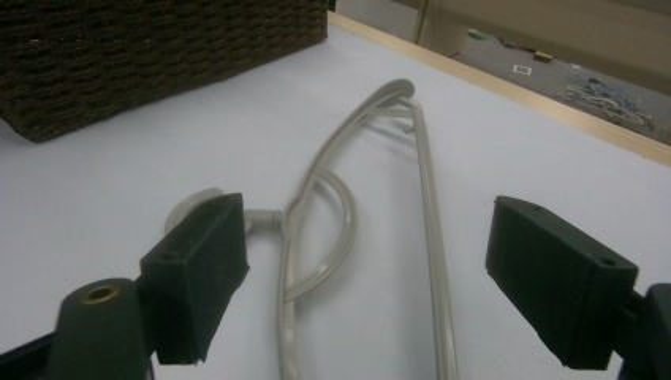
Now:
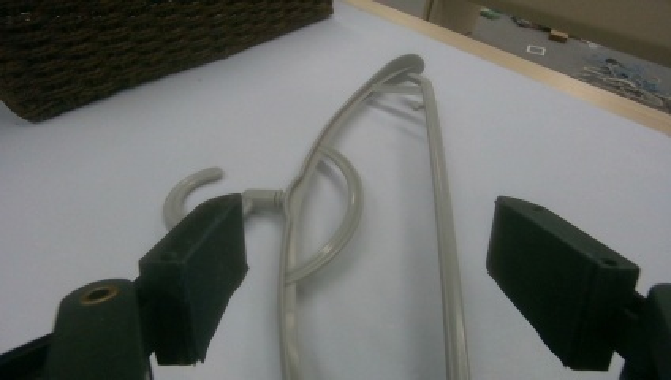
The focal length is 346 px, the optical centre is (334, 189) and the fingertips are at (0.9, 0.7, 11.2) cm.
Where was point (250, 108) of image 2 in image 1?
[248, 130]
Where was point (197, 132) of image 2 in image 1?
[196, 152]
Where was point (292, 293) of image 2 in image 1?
[290, 309]
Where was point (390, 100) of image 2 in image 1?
[382, 123]
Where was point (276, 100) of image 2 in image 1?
[273, 122]
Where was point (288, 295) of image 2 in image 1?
[287, 311]
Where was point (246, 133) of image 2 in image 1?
[244, 154]
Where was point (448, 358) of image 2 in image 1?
[439, 370]
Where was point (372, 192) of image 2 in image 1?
[366, 211]
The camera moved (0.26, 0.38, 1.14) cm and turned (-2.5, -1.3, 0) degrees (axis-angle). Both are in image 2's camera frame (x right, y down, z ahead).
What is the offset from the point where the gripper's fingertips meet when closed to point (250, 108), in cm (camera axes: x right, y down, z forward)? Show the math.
In image 1: (248, 130)
Lens distortion: small
Corrected for the turn = (248, 130) rotated by (2.5, 1.3, 0) degrees = (256, 115)
Parallax in y = 115 - 108 = 7 px, too small to triangulate
Depth ~ 32.0 cm
Right of the camera = (x - centre x) * depth / focal length = (250 - 334) * 32.0 / 346 = -7.8 cm
Down from the camera = (y - centre y) * depth / focal length = (108 - 189) * 32.0 / 346 = -7.5 cm
Offset = (right, down, depth) - fingertips = (-7.8, -7.5, 32.0) - (0.9, 0.7, 11.2) = (-8.7, -8.2, 20.8) cm
Would closing now pinch that exact spot? no
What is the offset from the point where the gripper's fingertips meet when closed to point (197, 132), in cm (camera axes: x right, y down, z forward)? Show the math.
In image 1: (196, 152)
Lens distortion: small
Corrected for the turn = (196, 152) rotated by (2.5, 1.3, 0) degrees = (204, 137)
Parallax in x = 204 - 197 = 7 px, too small to triangulate
Depth ~ 29.3 cm
Right of the camera ~ -11.8 cm
Down from the camera ~ -4.9 cm
Offset = (right, down, depth) - fingertips = (-11.8, -4.9, 29.3) - (0.9, 0.7, 11.2) = (-12.7, -5.6, 18.1) cm
Would closing now pinch that exact spot? no
